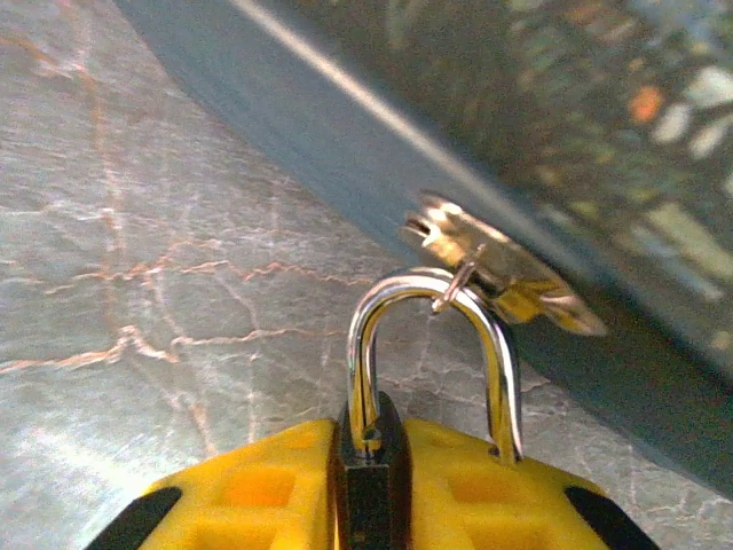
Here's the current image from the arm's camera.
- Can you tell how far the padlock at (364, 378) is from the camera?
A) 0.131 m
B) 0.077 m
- B) 0.077 m
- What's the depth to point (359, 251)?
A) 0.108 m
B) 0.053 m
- A) 0.108 m
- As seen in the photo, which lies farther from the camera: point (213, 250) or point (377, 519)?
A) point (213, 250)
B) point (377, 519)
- A) point (213, 250)
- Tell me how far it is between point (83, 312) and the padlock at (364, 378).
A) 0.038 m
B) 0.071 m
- B) 0.071 m
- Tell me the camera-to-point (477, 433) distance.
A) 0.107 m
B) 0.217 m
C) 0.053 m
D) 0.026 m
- A) 0.107 m
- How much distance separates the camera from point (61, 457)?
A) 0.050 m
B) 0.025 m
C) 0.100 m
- C) 0.100 m
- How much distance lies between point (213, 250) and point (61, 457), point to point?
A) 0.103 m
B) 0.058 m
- B) 0.058 m
